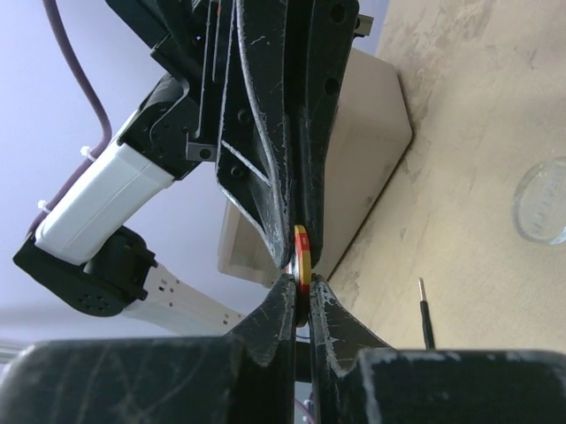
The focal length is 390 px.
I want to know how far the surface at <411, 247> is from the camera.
About 43 cm from the camera.

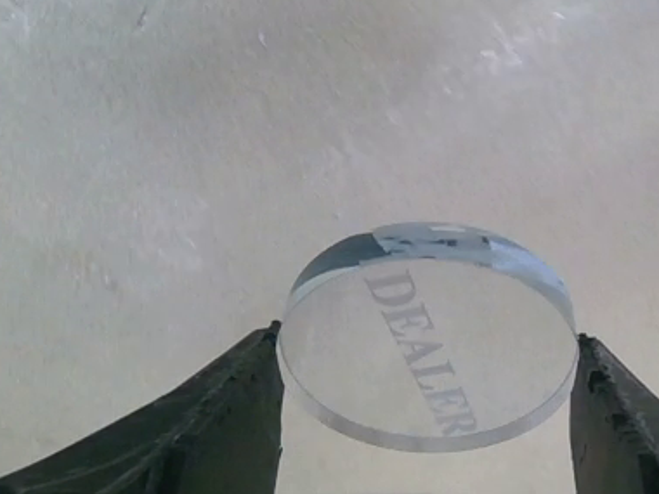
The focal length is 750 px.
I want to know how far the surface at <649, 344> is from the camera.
About 26 cm from the camera.

